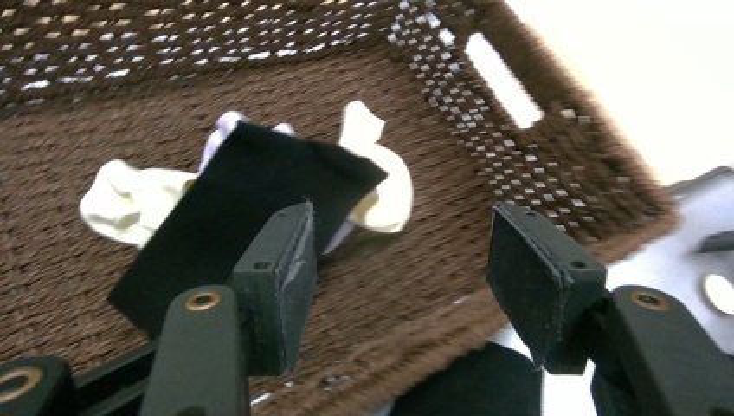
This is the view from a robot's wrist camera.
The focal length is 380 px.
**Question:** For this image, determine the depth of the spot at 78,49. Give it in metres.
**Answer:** 0.243 metres

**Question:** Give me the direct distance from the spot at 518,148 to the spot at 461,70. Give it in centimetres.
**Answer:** 7.6 centimetres

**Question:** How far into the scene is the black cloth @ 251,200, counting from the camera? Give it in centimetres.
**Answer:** 19.3 centimetres

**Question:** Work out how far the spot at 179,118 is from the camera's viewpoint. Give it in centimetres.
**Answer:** 27.8 centimetres

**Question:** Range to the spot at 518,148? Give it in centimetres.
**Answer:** 26.8 centimetres

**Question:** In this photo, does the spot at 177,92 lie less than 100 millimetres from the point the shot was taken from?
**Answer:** No

